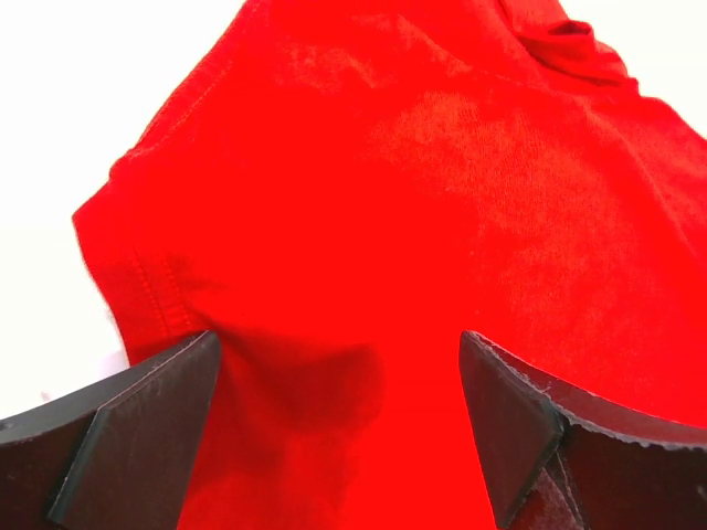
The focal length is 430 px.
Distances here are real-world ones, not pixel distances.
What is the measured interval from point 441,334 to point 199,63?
135 millimetres

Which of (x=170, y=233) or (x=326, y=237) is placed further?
(x=326, y=237)

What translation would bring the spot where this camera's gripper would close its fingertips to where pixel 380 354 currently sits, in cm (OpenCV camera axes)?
(1.6, 0.7, 1.1)

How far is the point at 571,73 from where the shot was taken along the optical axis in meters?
0.242

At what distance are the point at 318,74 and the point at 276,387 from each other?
4.63 inches

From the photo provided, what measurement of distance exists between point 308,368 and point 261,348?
1.8 cm

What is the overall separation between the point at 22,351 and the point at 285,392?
0.081 meters

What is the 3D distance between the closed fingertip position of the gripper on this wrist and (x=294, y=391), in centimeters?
2.4

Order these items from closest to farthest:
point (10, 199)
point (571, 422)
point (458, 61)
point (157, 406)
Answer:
point (571, 422)
point (157, 406)
point (10, 199)
point (458, 61)

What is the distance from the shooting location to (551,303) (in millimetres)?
196

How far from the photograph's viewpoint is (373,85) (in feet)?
0.580

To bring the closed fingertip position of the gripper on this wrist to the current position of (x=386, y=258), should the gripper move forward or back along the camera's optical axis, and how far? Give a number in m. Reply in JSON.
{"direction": "forward", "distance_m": 0.019}

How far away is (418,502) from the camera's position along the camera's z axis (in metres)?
0.161

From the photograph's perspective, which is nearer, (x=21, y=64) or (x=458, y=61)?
(x=21, y=64)

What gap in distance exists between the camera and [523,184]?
20.1cm

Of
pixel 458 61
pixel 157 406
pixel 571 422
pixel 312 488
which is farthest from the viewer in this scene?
pixel 458 61

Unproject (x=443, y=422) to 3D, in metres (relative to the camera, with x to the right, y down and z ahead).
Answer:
(0.032, 0.060, 0.167)

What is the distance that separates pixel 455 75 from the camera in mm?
197

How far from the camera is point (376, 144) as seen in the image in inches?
6.83

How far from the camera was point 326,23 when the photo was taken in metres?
0.171

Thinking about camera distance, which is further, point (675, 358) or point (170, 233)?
point (675, 358)

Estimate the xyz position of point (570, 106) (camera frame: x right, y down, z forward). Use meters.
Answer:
(0.111, -0.086, 0.226)

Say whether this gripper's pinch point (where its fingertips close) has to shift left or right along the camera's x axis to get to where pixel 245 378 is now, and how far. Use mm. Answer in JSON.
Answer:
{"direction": "left", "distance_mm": 31}

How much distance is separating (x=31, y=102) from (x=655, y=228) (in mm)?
284

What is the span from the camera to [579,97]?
0.789 feet

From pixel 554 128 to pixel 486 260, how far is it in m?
0.088

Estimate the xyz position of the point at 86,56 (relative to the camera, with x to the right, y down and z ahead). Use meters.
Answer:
(-0.090, -0.069, 0.139)
